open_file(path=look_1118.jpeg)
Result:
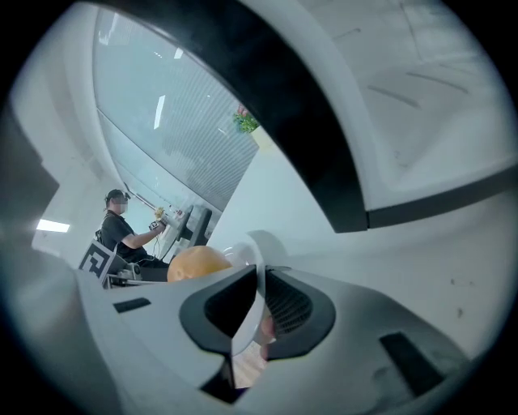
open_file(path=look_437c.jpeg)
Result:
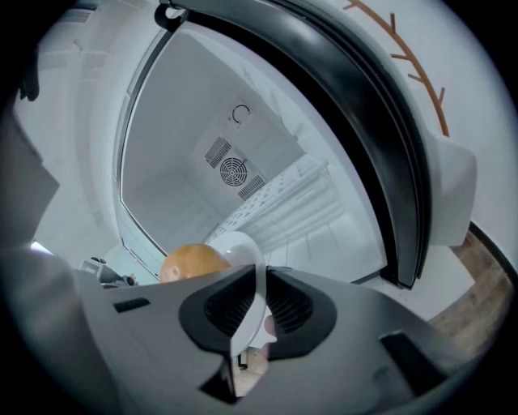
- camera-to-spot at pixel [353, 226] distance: 215 millimetres
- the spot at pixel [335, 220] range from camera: 266 millimetres
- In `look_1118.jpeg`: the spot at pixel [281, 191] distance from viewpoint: 197 millimetres
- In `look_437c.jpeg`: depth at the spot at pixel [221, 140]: 300 millimetres
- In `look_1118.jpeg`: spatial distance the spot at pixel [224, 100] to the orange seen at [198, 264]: 627 millimetres
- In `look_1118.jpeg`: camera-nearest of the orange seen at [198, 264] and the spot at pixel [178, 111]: the orange seen at [198, 264]
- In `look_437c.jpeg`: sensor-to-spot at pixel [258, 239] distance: 432 millimetres
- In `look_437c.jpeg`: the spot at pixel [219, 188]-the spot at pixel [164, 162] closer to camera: the spot at pixel [164, 162]
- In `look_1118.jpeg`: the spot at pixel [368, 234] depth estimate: 76 millimetres
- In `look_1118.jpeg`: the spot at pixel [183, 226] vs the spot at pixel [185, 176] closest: the spot at pixel [183, 226]
